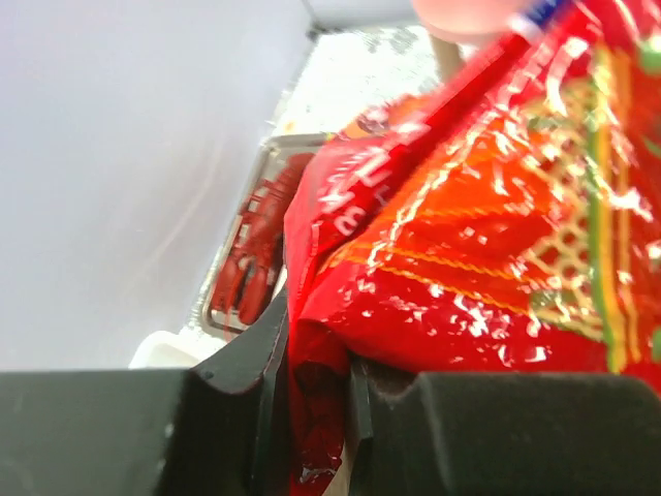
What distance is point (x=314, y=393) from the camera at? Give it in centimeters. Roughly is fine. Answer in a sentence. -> Its depth is about 8 cm.
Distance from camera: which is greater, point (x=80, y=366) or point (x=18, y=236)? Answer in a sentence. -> Point (x=80, y=366) is more distant.
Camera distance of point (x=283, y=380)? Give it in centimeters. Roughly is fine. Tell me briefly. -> 8 cm, roughly.
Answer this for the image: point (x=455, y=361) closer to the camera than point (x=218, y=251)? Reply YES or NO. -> YES
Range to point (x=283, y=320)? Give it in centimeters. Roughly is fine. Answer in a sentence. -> It's roughly 11 cm from the lens.
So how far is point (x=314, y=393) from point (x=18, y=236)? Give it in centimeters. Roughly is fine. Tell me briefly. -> Approximately 50 cm.
